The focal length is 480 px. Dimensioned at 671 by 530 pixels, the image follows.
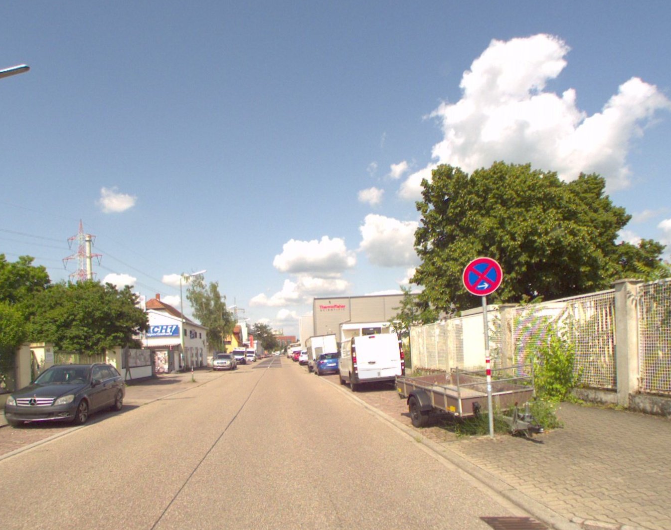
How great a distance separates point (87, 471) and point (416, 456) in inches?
182

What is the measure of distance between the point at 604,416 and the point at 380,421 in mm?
4021

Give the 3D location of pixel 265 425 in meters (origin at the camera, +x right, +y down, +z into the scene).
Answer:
(-1.46, 3.26, 9.51)

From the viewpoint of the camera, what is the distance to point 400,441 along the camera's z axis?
8.01 meters

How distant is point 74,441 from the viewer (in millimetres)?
8224

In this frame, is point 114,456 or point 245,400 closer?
point 114,456

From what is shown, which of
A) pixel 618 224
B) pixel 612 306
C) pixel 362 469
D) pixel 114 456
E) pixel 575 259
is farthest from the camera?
pixel 618 224

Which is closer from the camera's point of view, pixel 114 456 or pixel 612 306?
pixel 114 456

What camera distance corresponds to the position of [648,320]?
932 cm

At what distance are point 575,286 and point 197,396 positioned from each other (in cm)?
2209

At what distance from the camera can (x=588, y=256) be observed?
2720cm

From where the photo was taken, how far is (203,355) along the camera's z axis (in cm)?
5325

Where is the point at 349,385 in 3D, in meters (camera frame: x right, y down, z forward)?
(0.46, 4.89, 19.54)

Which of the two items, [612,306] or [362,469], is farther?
[612,306]

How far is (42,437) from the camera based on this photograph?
28.4 ft

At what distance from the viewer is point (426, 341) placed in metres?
21.5

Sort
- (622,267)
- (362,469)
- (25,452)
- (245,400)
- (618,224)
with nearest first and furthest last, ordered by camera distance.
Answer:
(362,469) → (25,452) → (245,400) → (622,267) → (618,224)

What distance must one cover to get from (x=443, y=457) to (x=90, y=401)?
8.76m

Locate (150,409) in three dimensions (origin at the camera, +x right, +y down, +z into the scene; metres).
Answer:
(-5.46, 4.15, 13.12)

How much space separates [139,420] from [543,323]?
10321 millimetres

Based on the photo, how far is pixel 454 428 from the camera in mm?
8307

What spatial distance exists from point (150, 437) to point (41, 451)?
1870mm

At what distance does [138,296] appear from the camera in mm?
27079
